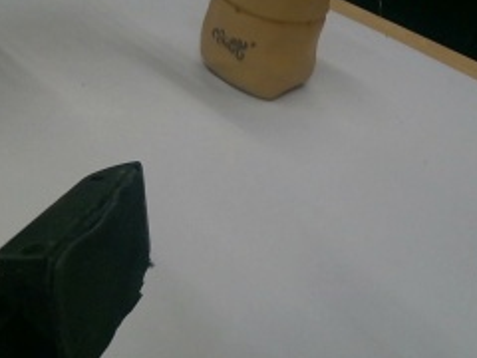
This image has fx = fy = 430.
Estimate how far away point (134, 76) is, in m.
0.295
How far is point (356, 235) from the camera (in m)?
0.216
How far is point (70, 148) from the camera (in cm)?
23.0
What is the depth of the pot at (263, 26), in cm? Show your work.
Physical span: about 8.0 cm
Edges: (208, 5), (327, 11)
Span in the image = sqrt((327 - 208)^2 + (11 - 5)^2) = 119 px
Depth = focal length * physical span / span in the image = 430 * 8.0 / 119 = 28.9 cm
